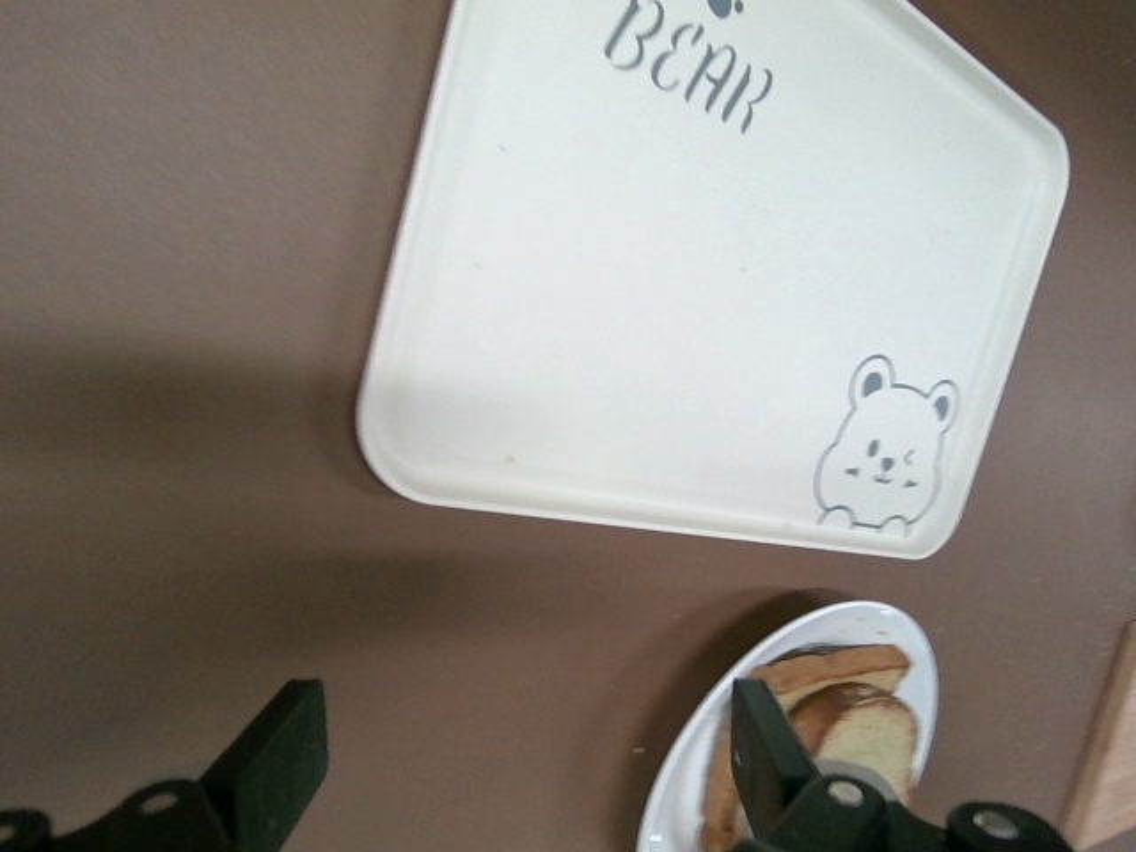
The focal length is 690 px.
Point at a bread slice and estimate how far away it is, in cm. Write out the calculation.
Pixel: (849, 723)
Edge pixels: (847, 762), (883, 690)
Span in the image = √((883 - 847)² + (762 - 690)²) = 80 px
Real span ≈ 4.1 cm
Distance from the camera = focal length × real span / span in the image = 690 × 4.1 / 80 = 35.4 cm
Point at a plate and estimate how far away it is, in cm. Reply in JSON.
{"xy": [858, 622], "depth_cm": 37.7}
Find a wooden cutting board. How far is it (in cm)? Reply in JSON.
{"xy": [1103, 806], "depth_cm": 67.7}
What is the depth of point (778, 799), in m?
0.11
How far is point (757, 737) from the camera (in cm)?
12.6
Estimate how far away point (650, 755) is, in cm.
36.4
